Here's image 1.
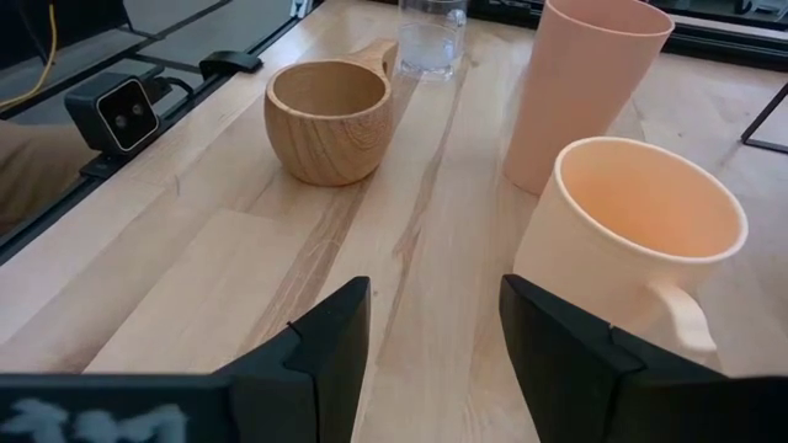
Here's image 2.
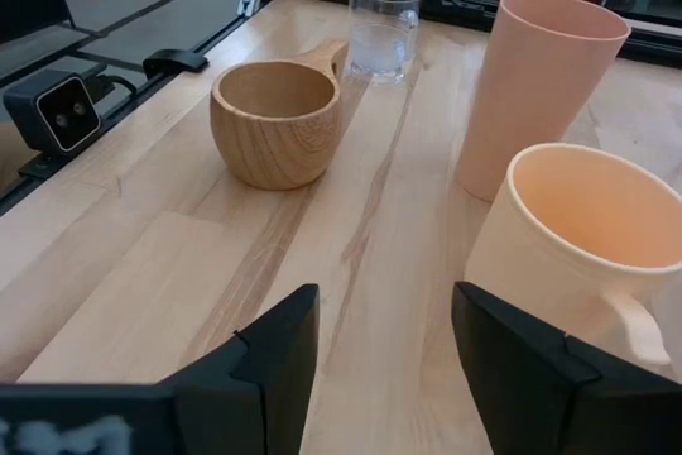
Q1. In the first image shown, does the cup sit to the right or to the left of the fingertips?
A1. right

